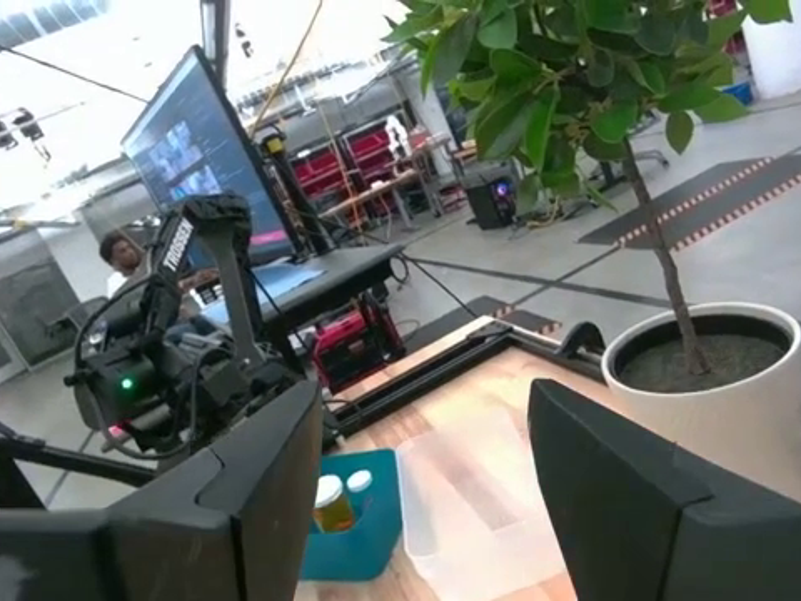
I want to know how far the plant pot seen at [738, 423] is from the camera.
Options: 78 millimeters | 167 millimeters | 354 millimeters
=> 354 millimeters
What translation, sideways and vertical only, points the jaws at the plant pot?
Options: left by 234 millimeters; up by 141 millimeters | left by 234 millimeters; down by 141 millimeters | right by 234 millimeters; down by 141 millimeters | right by 234 millimeters; up by 141 millimeters
=> right by 234 millimeters; down by 141 millimeters
